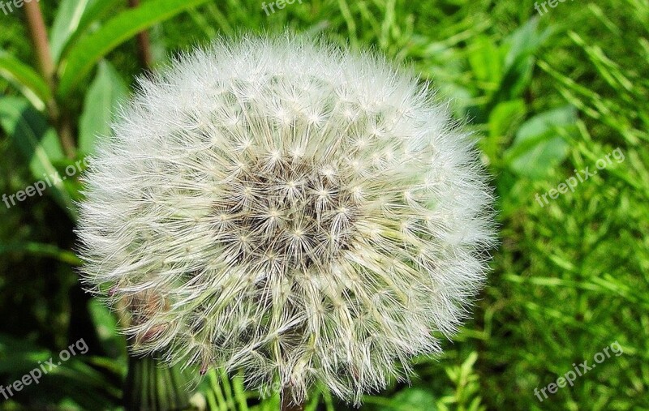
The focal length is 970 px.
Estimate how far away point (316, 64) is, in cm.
12.2
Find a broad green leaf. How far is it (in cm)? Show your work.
Location: (100, 105)
Endpoints: (83, 153), (113, 67)
Apparent span = √((113 - 83)² + (153 - 67)²) = 91 px
Physical span ≈ 1.5 cm
Distance from the camera = focal length · physical span / apparent span = 970 · 1.5 / 91 = 16.0 cm
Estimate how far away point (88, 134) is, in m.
0.158
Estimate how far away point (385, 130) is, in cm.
12.0
